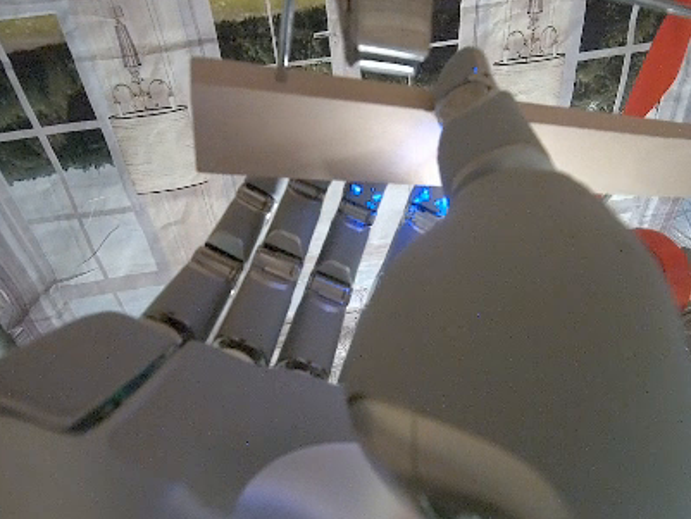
I'm trying to figure out if pixel (143, 76) or pixel (650, 204) is closer to the camera. Which?
Answer:
pixel (143, 76)
Is pixel (560, 83) less than 30 cm out from the lens?
Answer:
no
I need the actual distance from pixel (143, 76) to pixel (650, 204), not the on-screen one.
Answer:
89.5 cm
Need to know if pixel (107, 85) is further from the camera than pixel (605, 56).
Answer:
no
